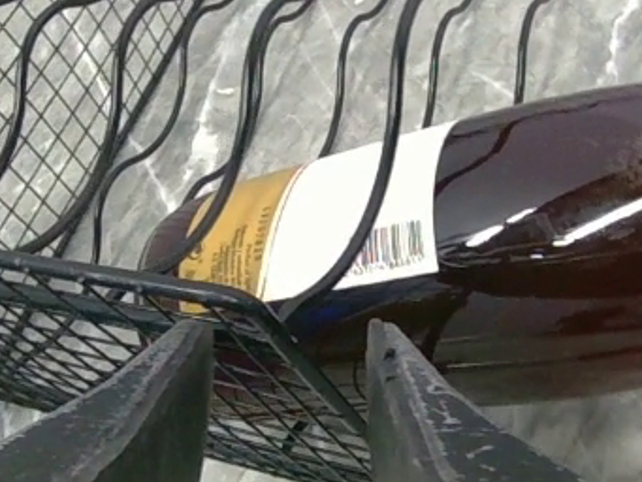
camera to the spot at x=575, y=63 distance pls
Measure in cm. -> 32.7 cm
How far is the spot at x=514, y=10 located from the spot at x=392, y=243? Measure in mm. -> 212 mm
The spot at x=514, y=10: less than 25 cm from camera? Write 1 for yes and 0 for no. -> 0
